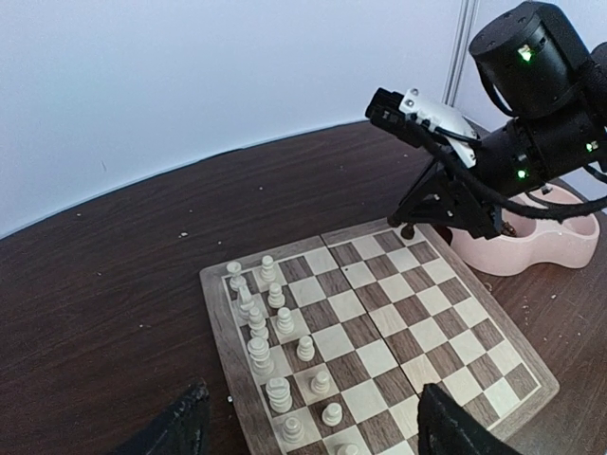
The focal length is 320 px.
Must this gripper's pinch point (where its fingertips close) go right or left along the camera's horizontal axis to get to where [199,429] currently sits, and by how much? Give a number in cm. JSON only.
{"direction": "left", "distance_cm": 3.6}

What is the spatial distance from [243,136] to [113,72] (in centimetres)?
27.5

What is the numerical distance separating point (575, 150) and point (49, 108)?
0.639m

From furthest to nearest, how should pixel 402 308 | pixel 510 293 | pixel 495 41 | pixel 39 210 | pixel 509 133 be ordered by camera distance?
pixel 39 210 → pixel 510 293 → pixel 402 308 → pixel 509 133 → pixel 495 41

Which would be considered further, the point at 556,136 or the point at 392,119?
the point at 392,119

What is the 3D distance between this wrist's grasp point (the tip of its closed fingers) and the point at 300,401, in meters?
0.165

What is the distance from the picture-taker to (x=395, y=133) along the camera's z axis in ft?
0.798

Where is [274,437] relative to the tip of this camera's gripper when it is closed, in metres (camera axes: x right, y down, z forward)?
(-0.030, 0.103, 0.120)

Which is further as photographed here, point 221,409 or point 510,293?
point 510,293

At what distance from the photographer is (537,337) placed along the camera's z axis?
29.8 centimetres

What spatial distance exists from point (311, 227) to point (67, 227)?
15.32 inches

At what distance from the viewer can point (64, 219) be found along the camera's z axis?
42.2 cm

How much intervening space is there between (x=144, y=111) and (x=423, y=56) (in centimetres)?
65.4

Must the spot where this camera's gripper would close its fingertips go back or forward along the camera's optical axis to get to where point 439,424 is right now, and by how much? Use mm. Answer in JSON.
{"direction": "back", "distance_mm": 19}

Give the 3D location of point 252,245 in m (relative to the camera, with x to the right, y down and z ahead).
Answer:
(-0.073, 0.011, 0.393)

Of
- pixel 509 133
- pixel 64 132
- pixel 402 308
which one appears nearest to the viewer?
pixel 509 133

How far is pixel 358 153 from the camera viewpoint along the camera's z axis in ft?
1.860

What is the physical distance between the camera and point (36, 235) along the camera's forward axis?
1.287 feet

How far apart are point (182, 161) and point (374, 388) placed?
494 millimetres

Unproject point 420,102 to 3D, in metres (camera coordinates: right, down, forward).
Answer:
(0.085, -0.105, 0.225)

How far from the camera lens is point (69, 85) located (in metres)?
0.356

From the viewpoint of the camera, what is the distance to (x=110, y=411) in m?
0.230

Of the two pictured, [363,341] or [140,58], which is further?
[140,58]

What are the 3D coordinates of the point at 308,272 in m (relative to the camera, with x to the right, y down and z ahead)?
(-0.003, 0.037, 0.333)

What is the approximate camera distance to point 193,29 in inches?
16.34

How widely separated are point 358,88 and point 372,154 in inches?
7.74

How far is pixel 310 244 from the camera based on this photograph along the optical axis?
1.189ft
